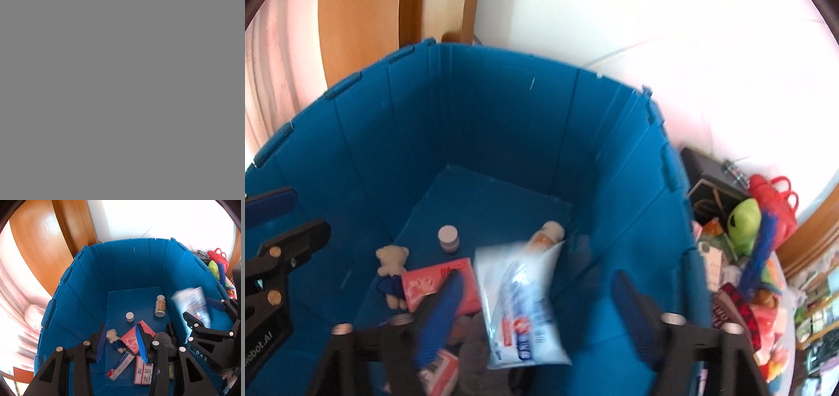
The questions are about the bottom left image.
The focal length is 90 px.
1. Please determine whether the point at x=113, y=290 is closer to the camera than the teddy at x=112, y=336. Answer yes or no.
No
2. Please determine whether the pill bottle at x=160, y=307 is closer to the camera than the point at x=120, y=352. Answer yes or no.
No
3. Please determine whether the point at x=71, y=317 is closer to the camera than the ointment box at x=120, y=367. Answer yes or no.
Yes
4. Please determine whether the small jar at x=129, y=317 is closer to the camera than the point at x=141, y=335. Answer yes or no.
No
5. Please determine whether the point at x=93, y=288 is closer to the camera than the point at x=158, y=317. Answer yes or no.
Yes
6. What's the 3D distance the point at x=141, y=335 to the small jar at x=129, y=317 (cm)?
approx 28.9 cm
